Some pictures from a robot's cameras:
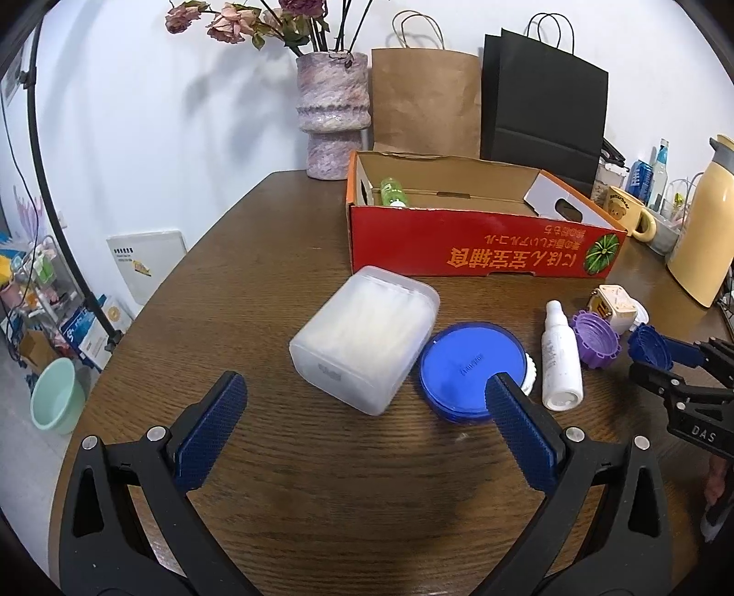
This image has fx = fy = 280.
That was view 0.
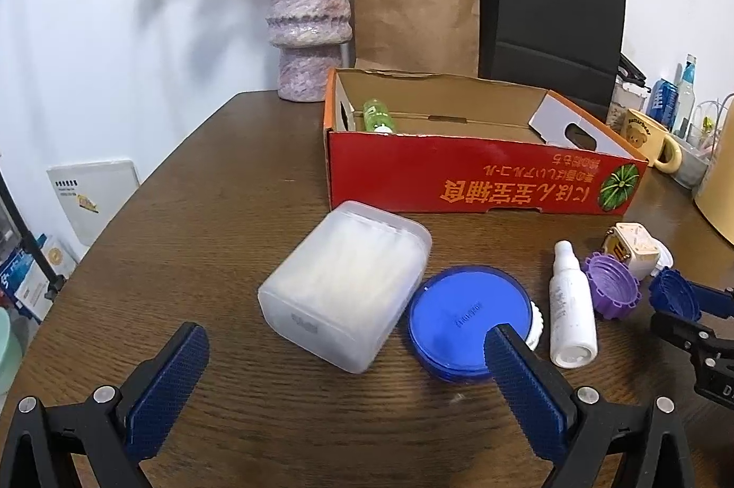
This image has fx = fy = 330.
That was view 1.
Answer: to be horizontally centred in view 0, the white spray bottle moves left.
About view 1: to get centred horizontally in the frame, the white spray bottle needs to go left.
